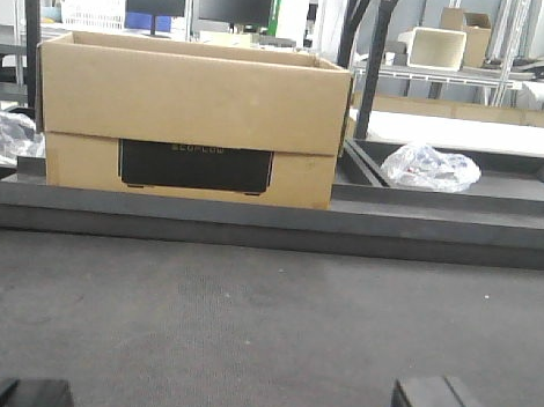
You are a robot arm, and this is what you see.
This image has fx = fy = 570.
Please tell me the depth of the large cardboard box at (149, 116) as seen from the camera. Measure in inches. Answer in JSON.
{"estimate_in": 33.8}
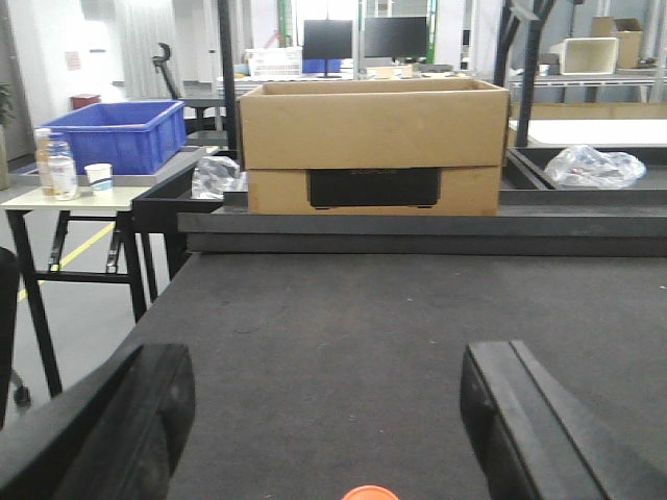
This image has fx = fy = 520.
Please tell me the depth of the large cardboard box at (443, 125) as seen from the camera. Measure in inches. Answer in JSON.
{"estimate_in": 35.1}
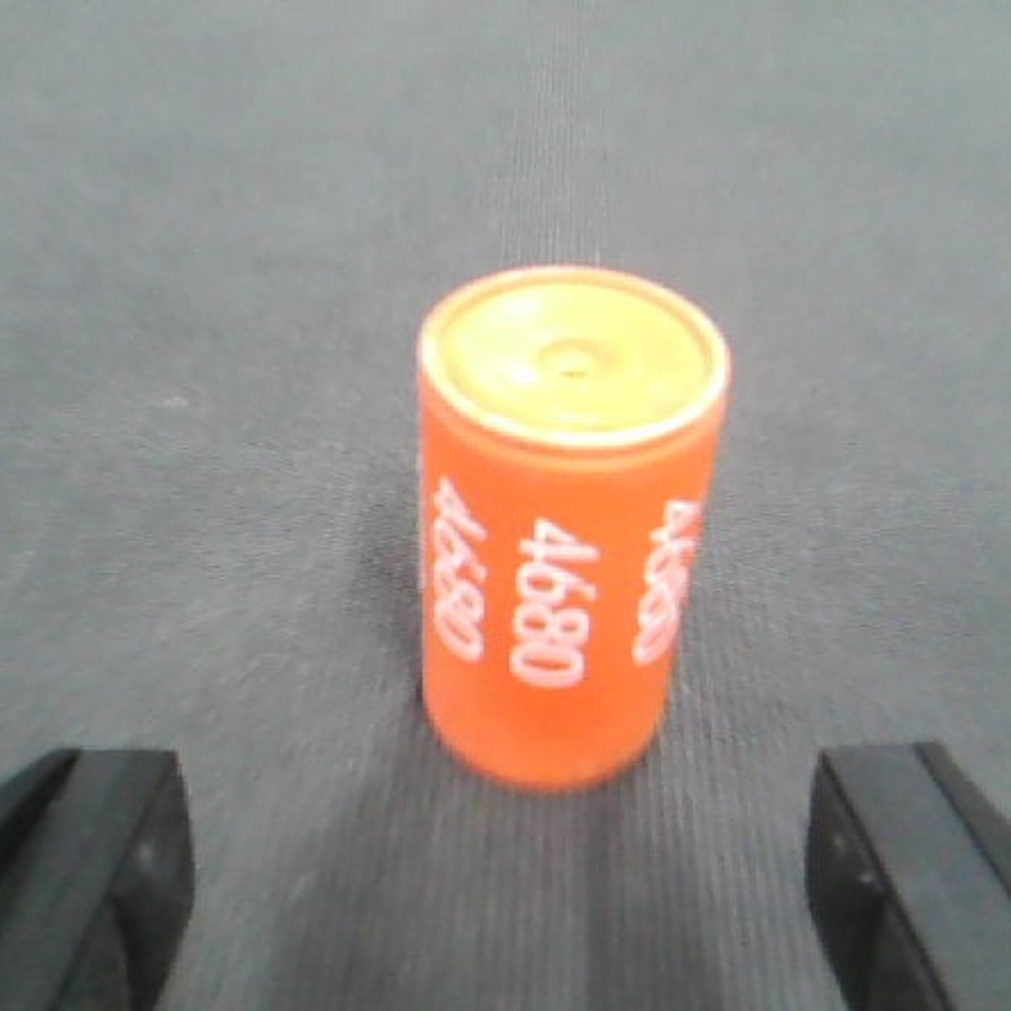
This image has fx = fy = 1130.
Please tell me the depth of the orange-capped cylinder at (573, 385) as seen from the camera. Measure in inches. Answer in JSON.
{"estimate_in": 5.8}
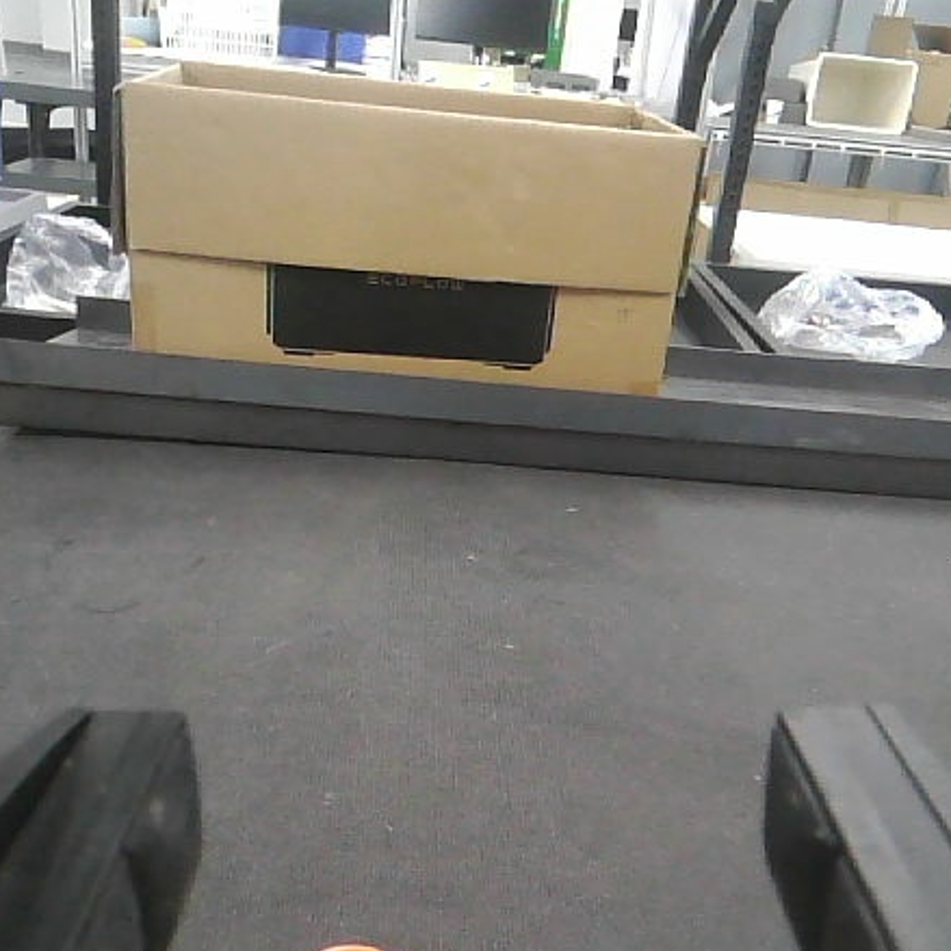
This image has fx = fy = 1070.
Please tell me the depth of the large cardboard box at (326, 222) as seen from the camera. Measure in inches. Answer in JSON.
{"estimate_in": 33.9}
